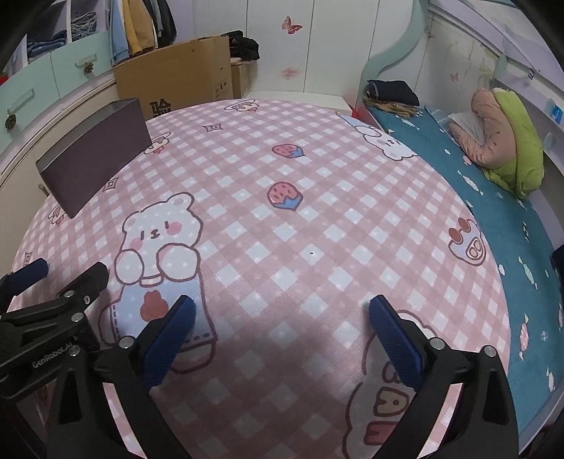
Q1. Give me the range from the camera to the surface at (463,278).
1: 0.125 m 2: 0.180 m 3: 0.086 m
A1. 1

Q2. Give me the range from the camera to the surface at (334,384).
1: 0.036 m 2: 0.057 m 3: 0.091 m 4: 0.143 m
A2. 3

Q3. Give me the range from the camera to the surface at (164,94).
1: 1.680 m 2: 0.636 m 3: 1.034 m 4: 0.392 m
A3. 2

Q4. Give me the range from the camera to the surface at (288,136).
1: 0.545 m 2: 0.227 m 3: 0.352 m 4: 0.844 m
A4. 2

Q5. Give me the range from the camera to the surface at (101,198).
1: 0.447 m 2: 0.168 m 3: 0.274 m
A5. 2

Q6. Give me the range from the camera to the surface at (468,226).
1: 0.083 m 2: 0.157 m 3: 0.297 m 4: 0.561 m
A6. 2

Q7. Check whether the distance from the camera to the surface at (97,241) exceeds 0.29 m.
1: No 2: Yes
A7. 1

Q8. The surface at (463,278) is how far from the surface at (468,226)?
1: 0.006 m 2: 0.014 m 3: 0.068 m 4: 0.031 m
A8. 3

